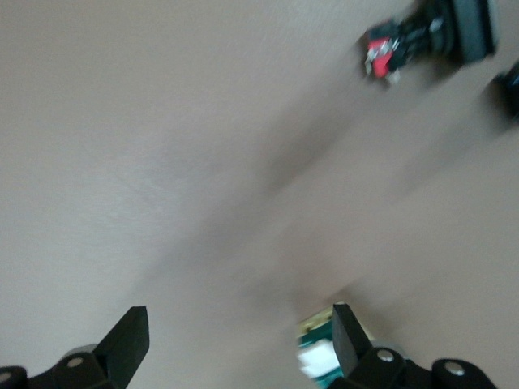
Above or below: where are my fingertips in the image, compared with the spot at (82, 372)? Above
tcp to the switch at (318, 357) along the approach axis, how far 6.9cm
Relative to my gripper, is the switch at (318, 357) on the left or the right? Right
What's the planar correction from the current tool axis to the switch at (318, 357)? Right 5.5cm, then down 7.4cm
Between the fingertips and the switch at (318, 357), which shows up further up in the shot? The fingertips
